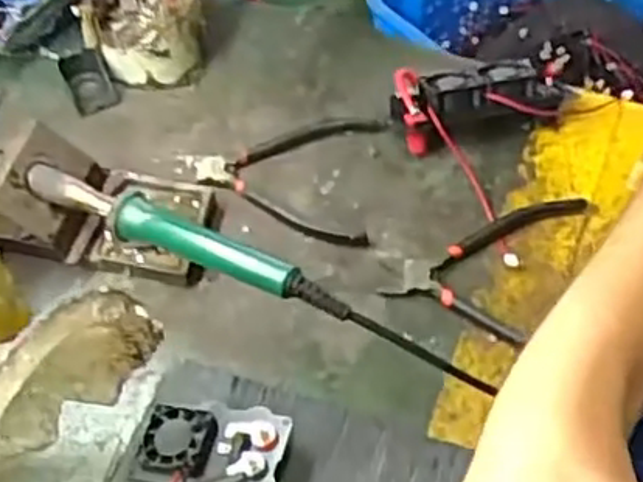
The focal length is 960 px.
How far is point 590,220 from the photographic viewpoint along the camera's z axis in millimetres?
676

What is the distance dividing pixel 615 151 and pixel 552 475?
1.512 feet

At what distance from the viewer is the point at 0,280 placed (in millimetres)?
615

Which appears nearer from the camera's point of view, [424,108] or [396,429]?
[396,429]

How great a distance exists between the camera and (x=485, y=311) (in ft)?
2.11

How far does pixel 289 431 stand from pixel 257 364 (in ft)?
0.21

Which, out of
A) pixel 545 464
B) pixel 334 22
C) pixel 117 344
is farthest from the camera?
pixel 334 22

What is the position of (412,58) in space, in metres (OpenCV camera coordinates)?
(0.071, -0.143, 0.757)

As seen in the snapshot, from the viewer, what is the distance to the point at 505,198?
2.266 ft

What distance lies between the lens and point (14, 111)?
744mm

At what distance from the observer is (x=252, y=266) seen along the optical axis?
1.874ft

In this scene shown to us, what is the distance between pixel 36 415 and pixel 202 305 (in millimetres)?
140

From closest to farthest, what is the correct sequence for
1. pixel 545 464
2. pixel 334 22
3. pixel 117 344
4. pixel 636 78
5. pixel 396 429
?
pixel 545 464, pixel 117 344, pixel 396 429, pixel 334 22, pixel 636 78

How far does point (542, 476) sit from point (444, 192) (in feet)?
1.38

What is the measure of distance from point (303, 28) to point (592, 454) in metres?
0.54

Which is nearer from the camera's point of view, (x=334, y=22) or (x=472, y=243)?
(x=472, y=243)

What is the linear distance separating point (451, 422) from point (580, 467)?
0.31m

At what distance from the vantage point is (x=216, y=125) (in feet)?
2.39

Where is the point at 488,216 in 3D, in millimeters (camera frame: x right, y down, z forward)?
(118, -17, 677)

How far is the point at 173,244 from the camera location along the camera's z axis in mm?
587

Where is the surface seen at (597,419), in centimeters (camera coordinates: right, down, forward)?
(8.7, 5.6, 29.7)

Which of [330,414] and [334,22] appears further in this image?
[334,22]

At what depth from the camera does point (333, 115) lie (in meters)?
0.73
